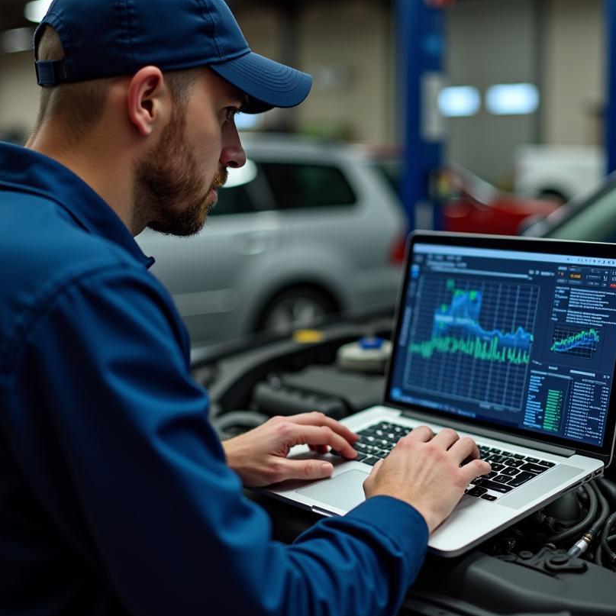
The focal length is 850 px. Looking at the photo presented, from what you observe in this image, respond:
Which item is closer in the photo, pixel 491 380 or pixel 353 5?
pixel 491 380

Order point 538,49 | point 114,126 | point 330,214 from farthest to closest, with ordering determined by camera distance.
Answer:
1. point 538,49
2. point 330,214
3. point 114,126

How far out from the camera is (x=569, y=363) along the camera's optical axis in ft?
4.70

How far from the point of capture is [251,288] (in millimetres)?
5370

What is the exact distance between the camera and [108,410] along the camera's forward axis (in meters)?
0.83

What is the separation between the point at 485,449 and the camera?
4.84ft

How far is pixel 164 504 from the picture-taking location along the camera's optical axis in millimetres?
826

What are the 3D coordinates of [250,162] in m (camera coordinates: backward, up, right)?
(-5.54, 0.94, -0.37)

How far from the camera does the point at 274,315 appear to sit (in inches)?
219

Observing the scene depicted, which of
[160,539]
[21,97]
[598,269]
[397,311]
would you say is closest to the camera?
[160,539]

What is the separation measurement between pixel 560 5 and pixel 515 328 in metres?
15.6

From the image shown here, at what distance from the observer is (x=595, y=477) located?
1.38 m

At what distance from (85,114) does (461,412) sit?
885 millimetres

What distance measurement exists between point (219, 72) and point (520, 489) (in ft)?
2.50

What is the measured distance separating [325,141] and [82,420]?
5.49 meters

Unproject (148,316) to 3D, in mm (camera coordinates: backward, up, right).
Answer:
(-900, -9, -167)

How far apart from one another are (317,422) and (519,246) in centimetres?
49

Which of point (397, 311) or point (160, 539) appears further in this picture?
point (397, 311)

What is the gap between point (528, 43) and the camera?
1590cm

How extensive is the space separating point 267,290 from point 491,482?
418 cm

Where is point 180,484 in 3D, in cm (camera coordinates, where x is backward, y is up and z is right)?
(-83, -17, -12)

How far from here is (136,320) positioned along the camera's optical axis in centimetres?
87

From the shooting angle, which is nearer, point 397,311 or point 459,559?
point 459,559
